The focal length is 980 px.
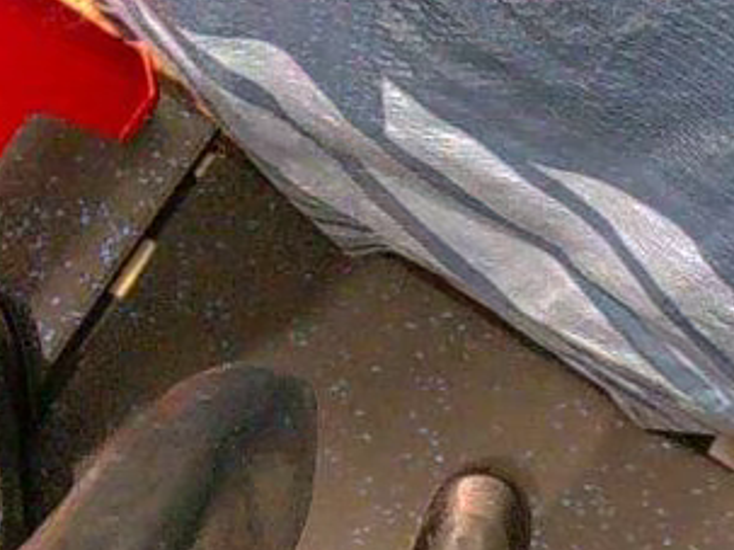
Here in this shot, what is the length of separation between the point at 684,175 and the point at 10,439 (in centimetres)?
52.6

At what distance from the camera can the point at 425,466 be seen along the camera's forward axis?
25.02 inches

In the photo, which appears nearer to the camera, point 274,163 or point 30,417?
point 274,163

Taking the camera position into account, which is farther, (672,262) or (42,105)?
(42,105)

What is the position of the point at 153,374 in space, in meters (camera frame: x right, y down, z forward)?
(-0.137, 0.065, 0.666)

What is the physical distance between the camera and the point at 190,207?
0.67 metres

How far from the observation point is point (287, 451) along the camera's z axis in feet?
0.29

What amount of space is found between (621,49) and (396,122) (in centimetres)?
10.5

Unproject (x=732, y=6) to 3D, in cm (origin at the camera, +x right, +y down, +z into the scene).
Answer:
(6.7, -4.9, 17.3)

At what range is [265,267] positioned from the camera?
2.154ft

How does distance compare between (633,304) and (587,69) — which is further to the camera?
(633,304)

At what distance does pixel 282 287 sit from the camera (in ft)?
2.15

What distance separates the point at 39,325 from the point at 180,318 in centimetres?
9.2

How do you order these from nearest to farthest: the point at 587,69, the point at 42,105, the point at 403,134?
the point at 587,69 < the point at 403,134 < the point at 42,105

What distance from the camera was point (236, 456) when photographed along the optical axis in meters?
0.08

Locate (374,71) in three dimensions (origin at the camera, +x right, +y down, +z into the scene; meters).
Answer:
(0.003, -0.057, 0.278)

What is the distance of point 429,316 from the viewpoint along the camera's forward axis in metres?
0.64

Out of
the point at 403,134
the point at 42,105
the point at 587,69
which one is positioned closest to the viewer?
the point at 587,69

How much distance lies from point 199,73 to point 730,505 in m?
0.44

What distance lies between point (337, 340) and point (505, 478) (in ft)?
0.46

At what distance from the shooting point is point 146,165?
2.207 ft

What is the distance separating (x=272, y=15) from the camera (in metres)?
0.29

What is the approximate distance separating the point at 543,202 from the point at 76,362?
0.46 m
